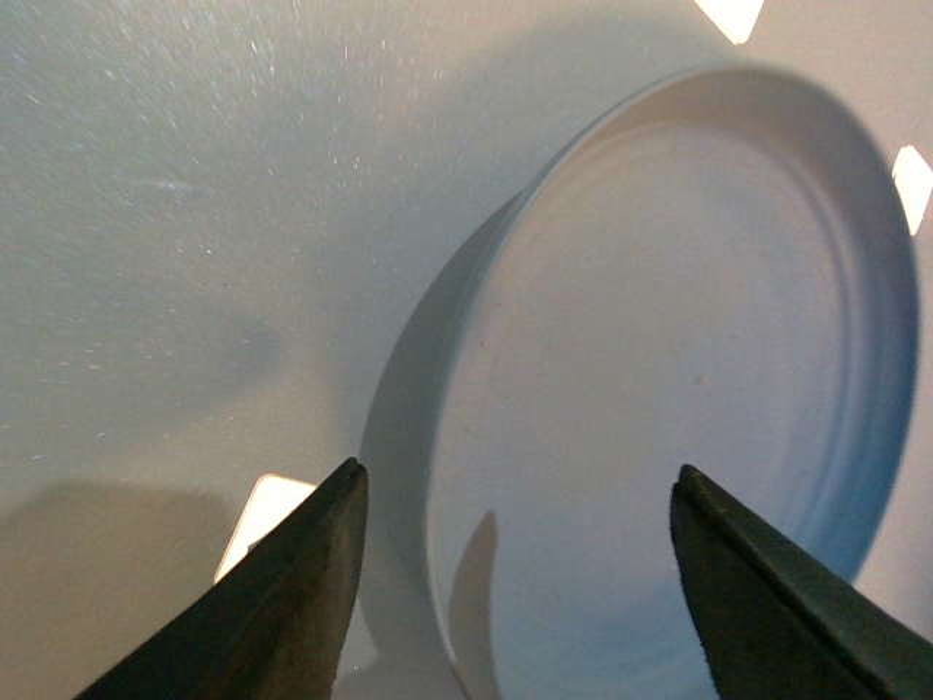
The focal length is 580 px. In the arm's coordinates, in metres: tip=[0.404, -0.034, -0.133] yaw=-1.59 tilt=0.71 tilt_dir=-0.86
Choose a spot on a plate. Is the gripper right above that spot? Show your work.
Plate: pixel (694, 295)
Going straight down, the gripper lands at: (397, 432)
Gap right in the image ≈ 0.091 m
Gap up in the image ≈ 0.036 m
Image right, in the arm's axes = (cos(yaw), sin(yaw)) = (cos(-1.59), sin(-1.59)) = (-0.019, -1.000)
Image up, in the arm's axes = (-sin(yaw), cos(yaw)) = (1.000, -0.019)
Move = gap right × image right + gap up × image up = 0.091 × (-0.019, -1.000) + 0.036 × (1.000, -0.019) = (0.034, -0.092) m
Target = tip + move = (0.404, -0.034) + (0.034, -0.092) = (0.438, -0.126) m
Distance to move = √(0.034² + (-0.092)²) = 0.098 m
Lined up (within 0.02 m)? 0.098 ≥ 0.02, so no
